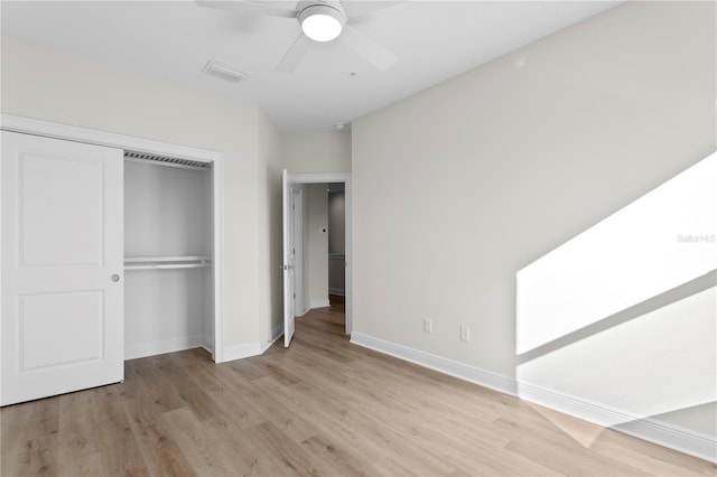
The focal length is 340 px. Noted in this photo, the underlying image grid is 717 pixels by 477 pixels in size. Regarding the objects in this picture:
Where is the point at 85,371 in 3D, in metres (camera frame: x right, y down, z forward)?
(-2.27, 1.10, 2.87)

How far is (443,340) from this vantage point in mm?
3285

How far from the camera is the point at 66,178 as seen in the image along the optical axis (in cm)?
279

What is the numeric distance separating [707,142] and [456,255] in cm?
178

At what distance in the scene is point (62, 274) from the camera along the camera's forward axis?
2779mm

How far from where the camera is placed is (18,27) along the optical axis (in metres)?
2.45

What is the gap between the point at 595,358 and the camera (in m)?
2.34

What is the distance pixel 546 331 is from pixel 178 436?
2.64 metres

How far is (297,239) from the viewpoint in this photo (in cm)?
566

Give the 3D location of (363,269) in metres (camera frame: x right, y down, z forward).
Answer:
(0.06, 0.37, 4.19)

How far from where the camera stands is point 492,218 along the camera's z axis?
2926mm

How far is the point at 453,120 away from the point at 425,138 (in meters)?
0.34

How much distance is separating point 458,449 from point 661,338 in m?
1.39

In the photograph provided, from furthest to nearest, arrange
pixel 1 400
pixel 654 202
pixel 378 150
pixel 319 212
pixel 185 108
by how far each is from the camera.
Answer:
pixel 319 212, pixel 378 150, pixel 185 108, pixel 1 400, pixel 654 202

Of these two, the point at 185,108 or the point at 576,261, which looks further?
the point at 185,108

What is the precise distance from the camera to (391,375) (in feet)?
10.5

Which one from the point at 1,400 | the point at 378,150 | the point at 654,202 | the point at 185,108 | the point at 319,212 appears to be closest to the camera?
the point at 654,202

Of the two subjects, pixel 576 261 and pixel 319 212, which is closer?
pixel 576 261

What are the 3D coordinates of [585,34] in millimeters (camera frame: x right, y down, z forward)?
(1576, -1420, 2393)

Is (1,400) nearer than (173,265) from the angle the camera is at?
Yes

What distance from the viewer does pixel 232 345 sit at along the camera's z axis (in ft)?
12.0

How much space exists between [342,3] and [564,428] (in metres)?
3.07

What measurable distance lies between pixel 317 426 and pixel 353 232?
8.01ft
